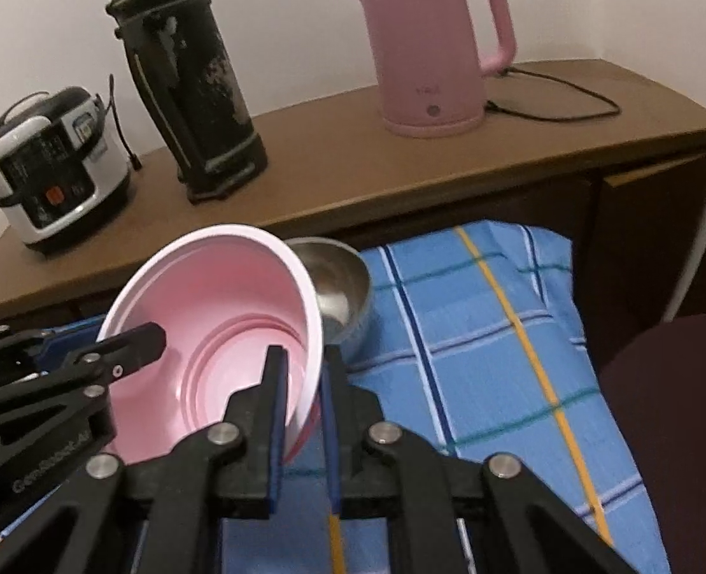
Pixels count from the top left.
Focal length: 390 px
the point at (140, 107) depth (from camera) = 61 centimeters
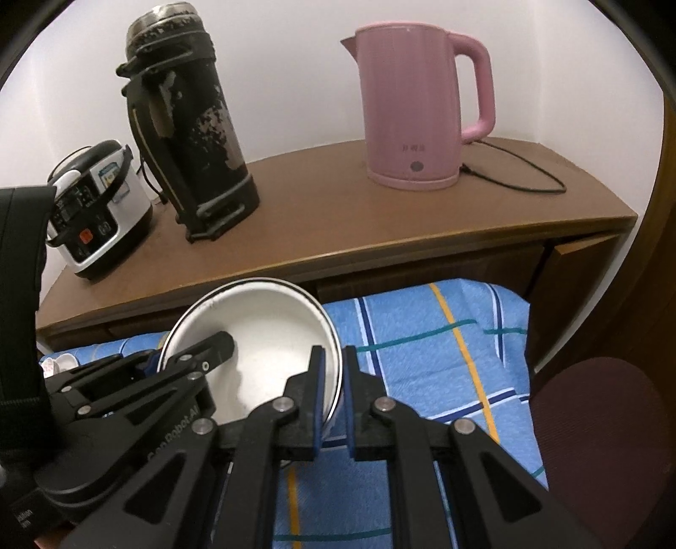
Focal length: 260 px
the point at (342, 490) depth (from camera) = 14 centimeters
